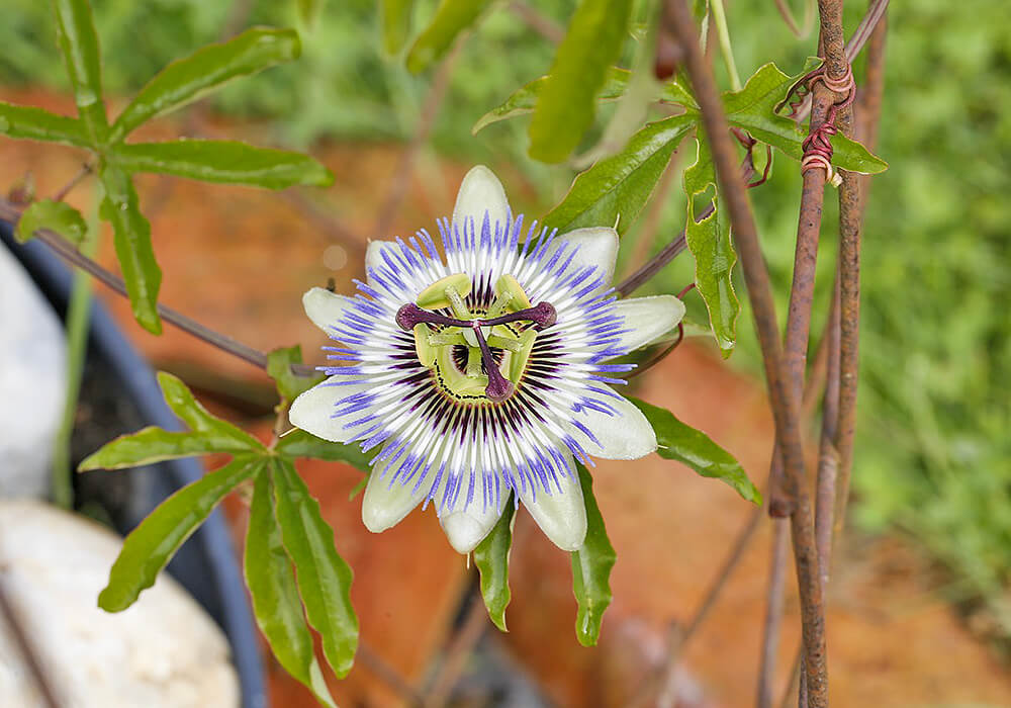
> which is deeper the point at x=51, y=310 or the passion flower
The point at x=51, y=310.
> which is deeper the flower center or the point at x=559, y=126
The flower center.
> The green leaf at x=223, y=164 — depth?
Roughly 317 mm.
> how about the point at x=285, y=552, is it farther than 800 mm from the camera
No.
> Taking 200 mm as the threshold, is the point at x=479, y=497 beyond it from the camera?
Yes.
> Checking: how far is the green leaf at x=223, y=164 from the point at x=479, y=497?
Roughly 89 mm.
